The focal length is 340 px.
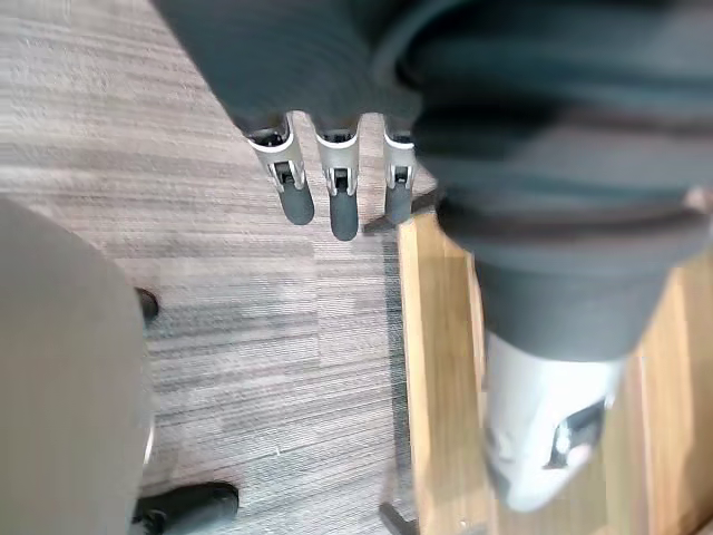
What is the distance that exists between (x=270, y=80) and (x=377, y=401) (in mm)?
555

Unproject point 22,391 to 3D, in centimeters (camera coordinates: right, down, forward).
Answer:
(-11.0, 3.6, 10.5)

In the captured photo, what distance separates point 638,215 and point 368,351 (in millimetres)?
530

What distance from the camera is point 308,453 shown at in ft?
1.687

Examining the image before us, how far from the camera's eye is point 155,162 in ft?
1.466

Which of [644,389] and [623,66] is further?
[644,389]

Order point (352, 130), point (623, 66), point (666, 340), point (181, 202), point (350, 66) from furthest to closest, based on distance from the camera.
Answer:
point (181, 202) → point (666, 340) → point (352, 130) → point (350, 66) → point (623, 66)

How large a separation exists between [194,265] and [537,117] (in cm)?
49.2

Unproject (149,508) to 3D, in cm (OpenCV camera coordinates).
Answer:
(-27.3, 29.0, 41.9)

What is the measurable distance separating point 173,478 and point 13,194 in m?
0.401

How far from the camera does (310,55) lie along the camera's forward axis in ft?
0.193

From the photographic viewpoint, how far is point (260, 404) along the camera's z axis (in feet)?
1.602

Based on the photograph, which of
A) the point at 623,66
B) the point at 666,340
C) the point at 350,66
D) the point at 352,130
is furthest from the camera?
the point at 666,340

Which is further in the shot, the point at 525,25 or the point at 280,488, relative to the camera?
the point at 280,488

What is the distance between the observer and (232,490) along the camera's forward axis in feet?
1.531

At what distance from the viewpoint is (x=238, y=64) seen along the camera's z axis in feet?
0.211

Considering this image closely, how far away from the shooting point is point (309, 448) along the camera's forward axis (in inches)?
20.28

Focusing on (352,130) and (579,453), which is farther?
(352,130)

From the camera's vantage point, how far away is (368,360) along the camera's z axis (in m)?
0.558

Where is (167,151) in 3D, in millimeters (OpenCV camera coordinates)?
(-270, -173, 452)

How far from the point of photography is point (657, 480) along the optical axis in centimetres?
21.3

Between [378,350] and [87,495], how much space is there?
464 millimetres

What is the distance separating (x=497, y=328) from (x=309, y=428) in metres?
0.517
